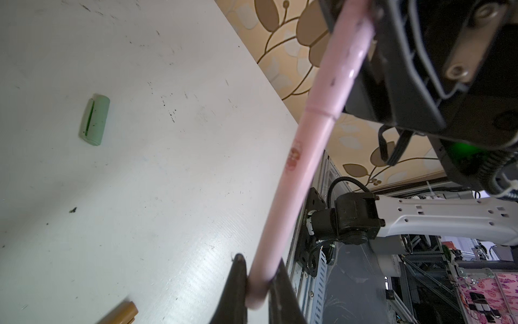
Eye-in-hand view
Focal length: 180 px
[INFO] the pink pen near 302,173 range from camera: 6.4 centimetres.
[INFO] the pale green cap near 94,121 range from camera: 20.2 centimetres.
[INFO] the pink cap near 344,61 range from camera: 5.9 centimetres.
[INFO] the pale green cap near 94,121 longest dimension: 5.8 centimetres.
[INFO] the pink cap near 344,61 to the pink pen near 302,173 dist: 3.7 centimetres.
